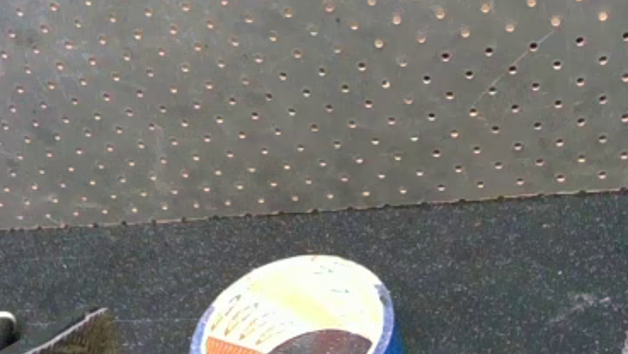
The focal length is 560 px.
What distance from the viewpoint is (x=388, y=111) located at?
1.144 feet

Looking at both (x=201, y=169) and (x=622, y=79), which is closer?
(x=622, y=79)

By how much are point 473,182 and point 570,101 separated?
0.081 meters

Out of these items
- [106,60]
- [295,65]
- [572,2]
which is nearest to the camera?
[572,2]

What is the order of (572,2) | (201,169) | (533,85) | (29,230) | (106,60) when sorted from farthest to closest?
(29,230), (201,169), (106,60), (533,85), (572,2)

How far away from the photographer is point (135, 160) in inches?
16.42

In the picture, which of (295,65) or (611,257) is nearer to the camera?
(611,257)

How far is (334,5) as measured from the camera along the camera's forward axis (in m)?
0.323

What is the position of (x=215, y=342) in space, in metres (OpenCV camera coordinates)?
(-0.043, 0.074, 0.260)

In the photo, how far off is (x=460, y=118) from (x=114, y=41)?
228 millimetres

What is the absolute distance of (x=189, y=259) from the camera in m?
0.392

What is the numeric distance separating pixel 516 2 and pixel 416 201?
0.147 meters

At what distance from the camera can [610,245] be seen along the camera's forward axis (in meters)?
0.304

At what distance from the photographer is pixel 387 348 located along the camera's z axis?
22.9cm

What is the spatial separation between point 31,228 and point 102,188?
3.43 inches

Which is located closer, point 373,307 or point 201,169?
point 373,307

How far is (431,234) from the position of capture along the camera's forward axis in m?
0.351

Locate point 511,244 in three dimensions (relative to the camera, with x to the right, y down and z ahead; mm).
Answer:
(118, 40, 326)

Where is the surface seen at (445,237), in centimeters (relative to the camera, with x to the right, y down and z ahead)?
(8.3, 3.8, 34.6)

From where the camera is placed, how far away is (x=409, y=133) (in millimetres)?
354

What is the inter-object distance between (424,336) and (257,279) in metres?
0.090

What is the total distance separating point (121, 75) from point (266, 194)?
126 millimetres

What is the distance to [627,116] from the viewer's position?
31.4 cm
